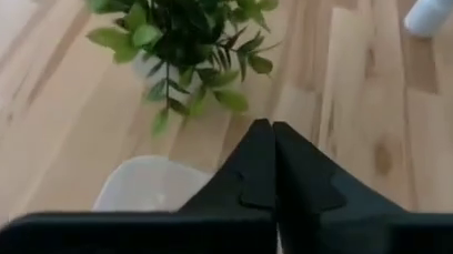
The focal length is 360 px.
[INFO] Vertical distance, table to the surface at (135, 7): 119 mm
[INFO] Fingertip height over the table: 209 mm
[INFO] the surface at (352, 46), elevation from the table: 0 mm
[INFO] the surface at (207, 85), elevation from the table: 80 mm
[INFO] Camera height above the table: 308 mm
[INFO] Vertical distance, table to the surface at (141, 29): 115 mm
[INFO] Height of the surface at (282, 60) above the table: 0 mm
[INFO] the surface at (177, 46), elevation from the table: 89 mm
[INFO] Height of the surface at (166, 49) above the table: 88 mm
